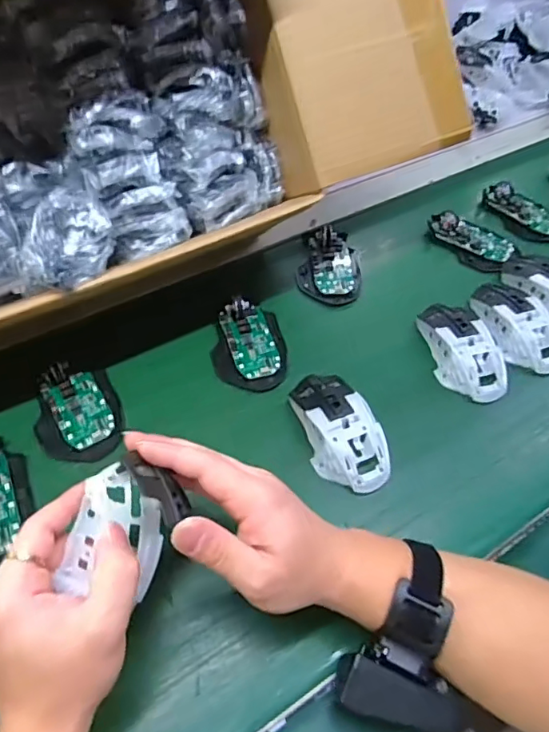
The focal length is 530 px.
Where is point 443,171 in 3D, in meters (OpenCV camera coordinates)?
(0.240, -0.279, 0.733)

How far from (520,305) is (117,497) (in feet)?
1.41

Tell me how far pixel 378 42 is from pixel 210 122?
17.0cm

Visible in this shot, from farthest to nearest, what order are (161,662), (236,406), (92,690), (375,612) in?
(236,406) → (161,662) → (375,612) → (92,690)

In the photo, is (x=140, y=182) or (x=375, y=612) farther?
(x=140, y=182)

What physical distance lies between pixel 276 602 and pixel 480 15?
3.186 feet

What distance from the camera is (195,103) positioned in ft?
1.48

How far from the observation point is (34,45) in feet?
1.33

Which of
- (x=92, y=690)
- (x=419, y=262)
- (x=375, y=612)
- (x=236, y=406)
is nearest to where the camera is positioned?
(x=92, y=690)

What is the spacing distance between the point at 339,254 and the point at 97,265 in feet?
1.00

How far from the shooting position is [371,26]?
45.7cm

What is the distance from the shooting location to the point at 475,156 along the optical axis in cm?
76.8

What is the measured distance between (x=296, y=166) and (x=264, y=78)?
8.7 cm

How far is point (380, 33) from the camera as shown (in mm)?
460

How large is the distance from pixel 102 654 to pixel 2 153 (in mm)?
392

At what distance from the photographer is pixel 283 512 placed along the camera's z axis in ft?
1.10

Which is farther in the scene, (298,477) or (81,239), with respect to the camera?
(298,477)

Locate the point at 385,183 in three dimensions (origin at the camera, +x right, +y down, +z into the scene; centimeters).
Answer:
(15.2, -25.3, 70.9)

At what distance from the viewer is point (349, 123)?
479 millimetres

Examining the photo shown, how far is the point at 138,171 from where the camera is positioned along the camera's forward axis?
44.7 cm

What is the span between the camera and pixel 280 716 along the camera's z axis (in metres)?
0.37

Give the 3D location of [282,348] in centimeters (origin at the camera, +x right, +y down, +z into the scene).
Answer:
(0.7, -2.0, 53.8)

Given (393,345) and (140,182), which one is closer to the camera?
(140,182)
